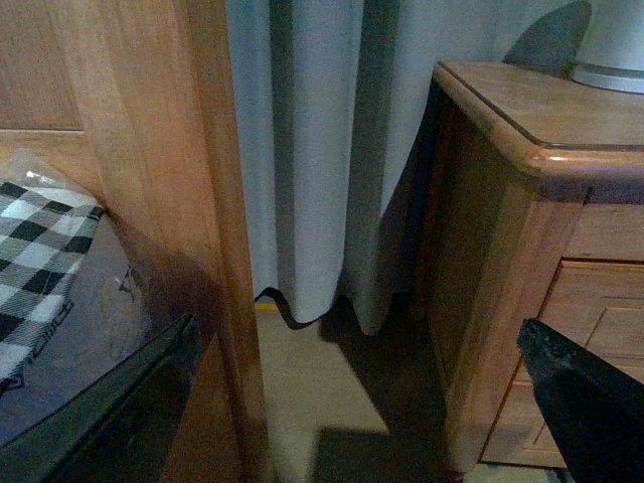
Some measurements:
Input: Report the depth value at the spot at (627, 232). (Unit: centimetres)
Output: 32.2 centimetres
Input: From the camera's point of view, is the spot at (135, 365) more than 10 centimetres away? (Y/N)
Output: N
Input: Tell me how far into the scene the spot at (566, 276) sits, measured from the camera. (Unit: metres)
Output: 0.350 metres
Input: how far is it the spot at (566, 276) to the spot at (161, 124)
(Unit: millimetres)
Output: 343 millimetres
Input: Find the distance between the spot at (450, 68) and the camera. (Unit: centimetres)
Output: 53.5 centimetres
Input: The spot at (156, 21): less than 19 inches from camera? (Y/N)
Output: Y
